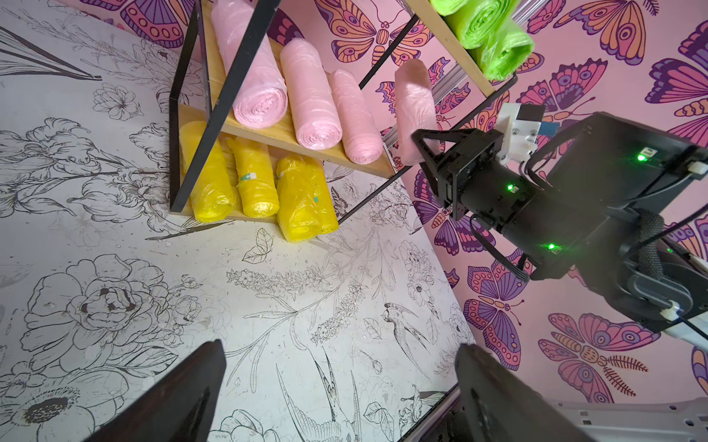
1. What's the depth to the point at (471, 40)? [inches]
Its depth is about 10.2 inches.
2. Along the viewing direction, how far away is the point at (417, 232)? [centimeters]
That's 75.8 centimeters.
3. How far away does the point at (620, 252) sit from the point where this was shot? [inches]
Somewhere near 7.6 inches.
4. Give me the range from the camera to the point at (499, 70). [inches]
Looks like 11.8 inches.
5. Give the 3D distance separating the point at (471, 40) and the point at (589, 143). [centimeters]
15.2 centimeters
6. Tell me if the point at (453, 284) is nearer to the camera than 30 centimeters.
No
